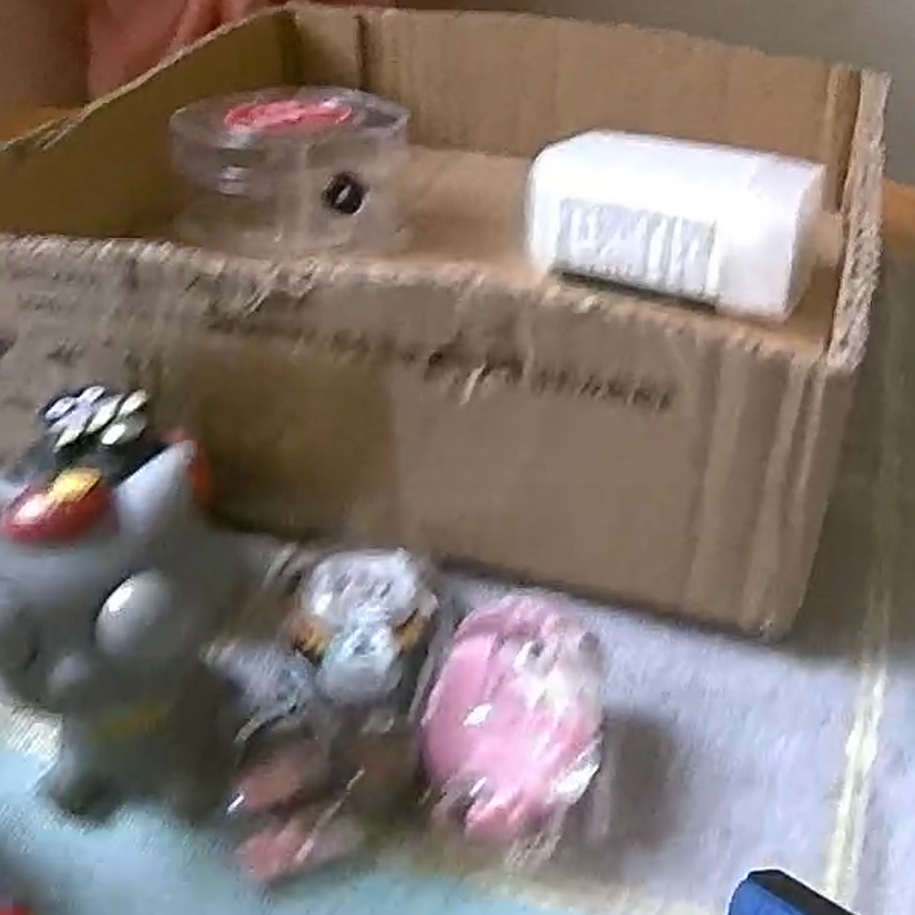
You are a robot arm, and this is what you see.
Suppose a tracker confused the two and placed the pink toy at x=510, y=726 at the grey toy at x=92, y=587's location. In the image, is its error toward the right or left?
Left

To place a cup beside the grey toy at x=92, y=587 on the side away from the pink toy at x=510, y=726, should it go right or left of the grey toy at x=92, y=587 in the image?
Left

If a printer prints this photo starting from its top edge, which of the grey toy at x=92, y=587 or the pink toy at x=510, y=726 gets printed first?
The grey toy

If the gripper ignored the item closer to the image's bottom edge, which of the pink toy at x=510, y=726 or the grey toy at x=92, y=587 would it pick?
The grey toy

